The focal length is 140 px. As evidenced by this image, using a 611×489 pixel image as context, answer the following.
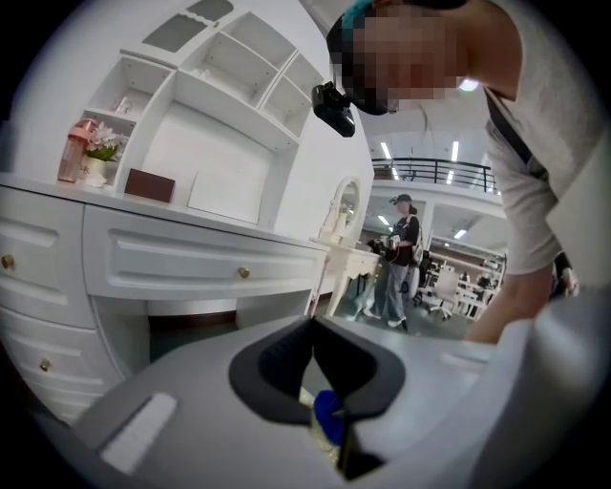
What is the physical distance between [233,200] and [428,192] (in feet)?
13.798

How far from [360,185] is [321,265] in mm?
1617

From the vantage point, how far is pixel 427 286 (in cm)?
272.9

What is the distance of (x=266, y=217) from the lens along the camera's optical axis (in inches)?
32.04

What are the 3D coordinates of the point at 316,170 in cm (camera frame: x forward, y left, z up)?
(117.3, -6.3, 65.9)

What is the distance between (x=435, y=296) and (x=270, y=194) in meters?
3.886

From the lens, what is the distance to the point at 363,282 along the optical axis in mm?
2474

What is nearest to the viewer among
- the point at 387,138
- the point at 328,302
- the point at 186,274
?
the point at 186,274

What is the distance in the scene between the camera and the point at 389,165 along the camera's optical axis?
3.824 m

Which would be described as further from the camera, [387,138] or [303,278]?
[387,138]

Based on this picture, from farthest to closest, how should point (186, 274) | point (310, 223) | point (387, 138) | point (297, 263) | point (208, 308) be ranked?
point (387, 138)
point (310, 223)
point (208, 308)
point (297, 263)
point (186, 274)

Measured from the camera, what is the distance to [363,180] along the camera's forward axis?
6.132 ft

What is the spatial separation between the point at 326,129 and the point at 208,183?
1.141 m

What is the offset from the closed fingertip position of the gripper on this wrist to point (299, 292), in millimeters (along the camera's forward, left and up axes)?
(460, 49, -140)

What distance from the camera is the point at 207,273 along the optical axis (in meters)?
0.243

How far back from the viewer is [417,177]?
3.356 meters

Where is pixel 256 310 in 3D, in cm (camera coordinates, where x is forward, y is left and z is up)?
(77.4, 31.1, -38.5)

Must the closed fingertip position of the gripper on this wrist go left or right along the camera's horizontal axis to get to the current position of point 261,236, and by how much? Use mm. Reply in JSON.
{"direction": "left", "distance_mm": 115}

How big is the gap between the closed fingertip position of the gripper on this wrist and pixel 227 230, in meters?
0.233

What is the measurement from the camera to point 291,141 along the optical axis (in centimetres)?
70.7

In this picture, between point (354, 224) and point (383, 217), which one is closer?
point (354, 224)

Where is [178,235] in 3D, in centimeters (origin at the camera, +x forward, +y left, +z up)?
(19.1, 21.9, 1.7)

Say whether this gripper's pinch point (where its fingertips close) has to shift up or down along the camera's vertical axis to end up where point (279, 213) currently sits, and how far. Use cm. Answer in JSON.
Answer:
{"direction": "up", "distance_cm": 22.7}

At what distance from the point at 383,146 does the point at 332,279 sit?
5.168 meters

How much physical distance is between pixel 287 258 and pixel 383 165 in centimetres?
502.7

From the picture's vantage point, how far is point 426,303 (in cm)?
267.8

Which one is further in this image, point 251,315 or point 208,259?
point 251,315
